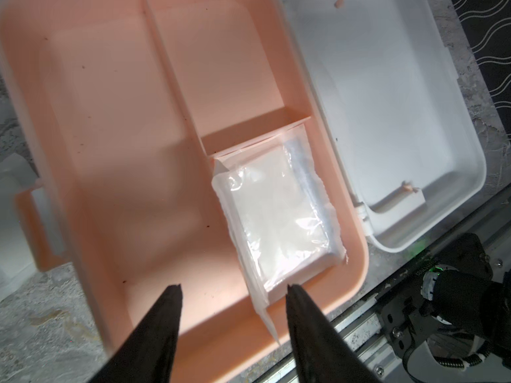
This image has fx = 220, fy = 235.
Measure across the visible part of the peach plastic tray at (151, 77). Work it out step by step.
Actual size ≈ 15.3 cm
Edges: (56, 209), (317, 112)
Size in the image = √((317 − 56)² + (209 − 112)²) = 278 px
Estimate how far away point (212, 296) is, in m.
0.15
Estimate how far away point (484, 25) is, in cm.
38.7
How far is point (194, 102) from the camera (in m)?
0.15
